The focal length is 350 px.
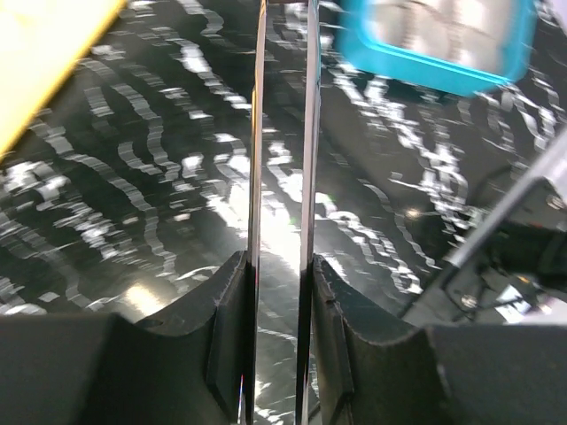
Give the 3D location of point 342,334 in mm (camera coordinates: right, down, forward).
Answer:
(12, 25, 73)

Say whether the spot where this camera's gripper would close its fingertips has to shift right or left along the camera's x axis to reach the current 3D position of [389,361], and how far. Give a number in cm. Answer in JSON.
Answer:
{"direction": "right", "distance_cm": 1.6}

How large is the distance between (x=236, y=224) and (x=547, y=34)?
18.00 inches

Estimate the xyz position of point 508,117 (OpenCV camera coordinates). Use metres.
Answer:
(0.280, -0.124, 0.428)

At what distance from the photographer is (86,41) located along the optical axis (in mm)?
310

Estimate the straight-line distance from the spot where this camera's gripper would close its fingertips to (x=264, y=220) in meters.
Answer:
0.22

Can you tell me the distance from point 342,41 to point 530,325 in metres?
0.39

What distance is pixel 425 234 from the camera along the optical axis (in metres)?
0.41

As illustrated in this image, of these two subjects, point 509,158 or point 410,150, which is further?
point 509,158

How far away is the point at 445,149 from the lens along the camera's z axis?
1.346ft

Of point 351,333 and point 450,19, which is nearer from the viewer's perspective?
point 351,333

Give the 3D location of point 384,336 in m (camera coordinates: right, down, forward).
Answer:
(0.018, 0.022, 0.061)

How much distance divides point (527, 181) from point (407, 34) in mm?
247

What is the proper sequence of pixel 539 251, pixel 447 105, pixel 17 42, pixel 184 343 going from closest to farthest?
pixel 184 343 < pixel 17 42 < pixel 539 251 < pixel 447 105

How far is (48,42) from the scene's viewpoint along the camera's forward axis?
307 mm

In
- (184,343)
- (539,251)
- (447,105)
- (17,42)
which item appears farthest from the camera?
(447,105)

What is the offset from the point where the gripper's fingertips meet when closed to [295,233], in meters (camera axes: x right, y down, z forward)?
(0.013, 0.000, 0.225)

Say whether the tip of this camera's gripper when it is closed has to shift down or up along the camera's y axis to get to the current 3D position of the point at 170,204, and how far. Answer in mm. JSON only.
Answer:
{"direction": "up", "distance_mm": 30}

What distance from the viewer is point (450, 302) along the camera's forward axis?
0.42m

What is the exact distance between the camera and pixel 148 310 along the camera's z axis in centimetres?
34.4

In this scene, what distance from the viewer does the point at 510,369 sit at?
0.03m

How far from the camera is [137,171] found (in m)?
0.33

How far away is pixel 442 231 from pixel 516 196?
0.12 m

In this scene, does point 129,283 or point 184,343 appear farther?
point 129,283

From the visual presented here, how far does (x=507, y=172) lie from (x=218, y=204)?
0.36 m

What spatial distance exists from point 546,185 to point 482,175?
93mm

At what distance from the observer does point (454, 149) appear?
413 mm
